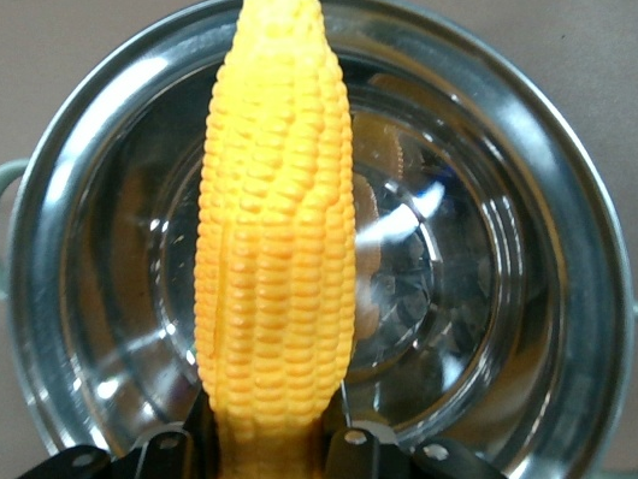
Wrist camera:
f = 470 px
Prompt: Compute the depth of the corn near column 275, row 230 in camera coordinates. Roughly is fine. Tell me briefly.
Response: Depth: 110 mm.

Prompt: What's the camera's distance to the spot at pixel column 187, row 451? Roughly is fine. Tell me briefly.
Response: Looks like 112 mm.

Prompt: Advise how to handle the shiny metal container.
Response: Hold it by its side handles and keep it level so that it doesn't tip.

Prompt: Quick one: depth of the spot at pixel column 633, row 324? Roughly is fine. Tell me briefly.
Response: Approximately 152 mm.

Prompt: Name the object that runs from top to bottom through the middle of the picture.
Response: It is a yellow ear of corn, possibly a toy one.

Prompt: Work out which of the spot at pixel column 603, row 264 and the spot at pixel column 513, row 317 is closer to the camera. Answer in a sentence.
Response: It's the spot at pixel column 603, row 264.

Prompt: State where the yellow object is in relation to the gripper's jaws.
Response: Between the gripper's jaws.

